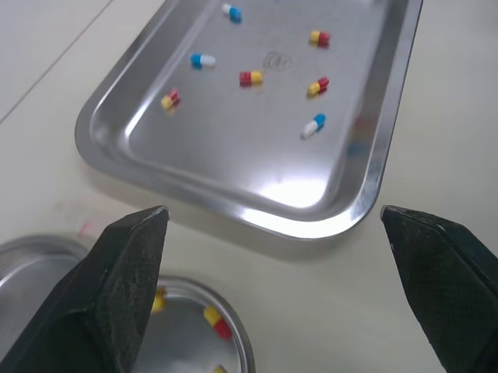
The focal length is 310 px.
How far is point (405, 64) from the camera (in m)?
0.22
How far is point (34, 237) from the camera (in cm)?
19.5
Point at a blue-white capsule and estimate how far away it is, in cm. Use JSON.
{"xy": [317, 123], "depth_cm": 23.2}
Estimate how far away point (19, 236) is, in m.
0.21
